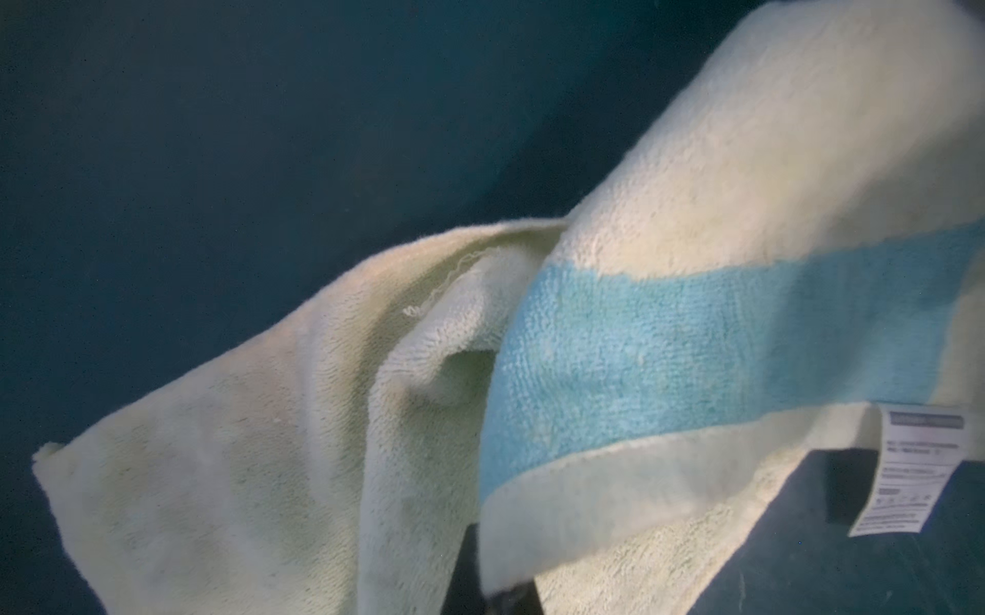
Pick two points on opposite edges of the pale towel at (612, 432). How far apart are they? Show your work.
Actual size ≈ 14.3 cm
Opposite edges: (485, 226), (705, 584)
Apparent size = √((705 − 485)² + (584 − 226)²) = 420 px
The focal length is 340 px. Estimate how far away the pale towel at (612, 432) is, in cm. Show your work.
Depth = focal length × actual size / apparent size = 340 × 14.3 / 420 = 11.6 cm
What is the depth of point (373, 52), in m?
0.124
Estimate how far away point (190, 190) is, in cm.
12.8
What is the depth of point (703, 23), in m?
0.118
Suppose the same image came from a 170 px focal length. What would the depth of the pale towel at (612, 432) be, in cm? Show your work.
Depth = focal length × actual size / apparent size = 170 × 14.3 / 420 = 5.8 cm
